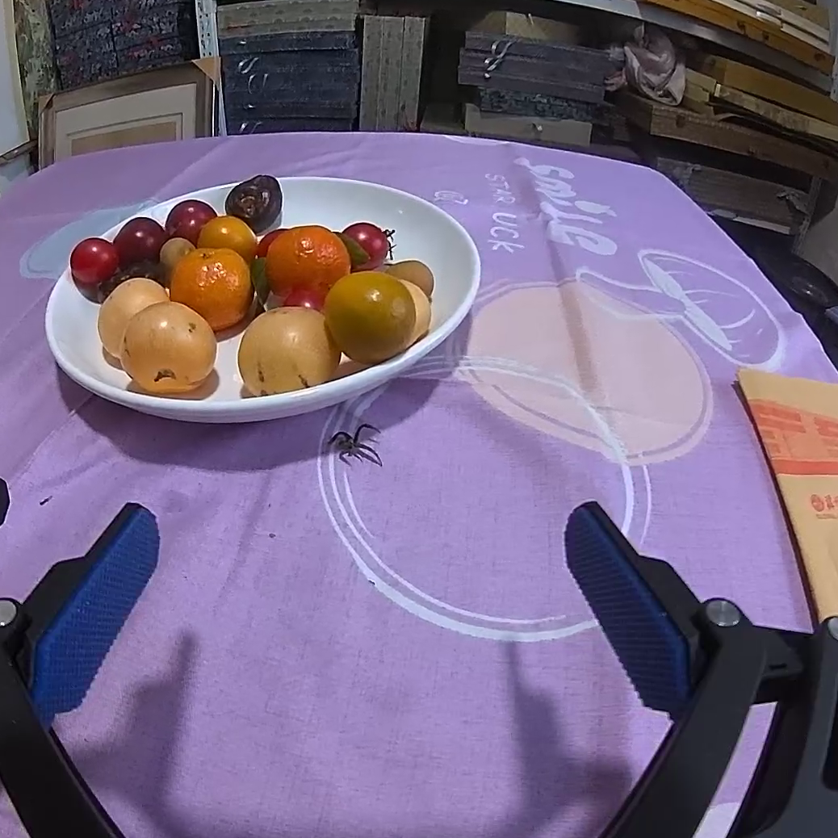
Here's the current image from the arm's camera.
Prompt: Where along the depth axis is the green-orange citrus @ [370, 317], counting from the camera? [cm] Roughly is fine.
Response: Roughly 19 cm.

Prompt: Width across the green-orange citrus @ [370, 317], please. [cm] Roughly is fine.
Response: About 4 cm.

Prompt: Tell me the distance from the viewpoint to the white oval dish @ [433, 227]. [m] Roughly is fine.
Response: Maybe 0.31 m.

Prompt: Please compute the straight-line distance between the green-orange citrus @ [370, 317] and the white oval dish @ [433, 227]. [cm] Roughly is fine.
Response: It's about 15 cm.

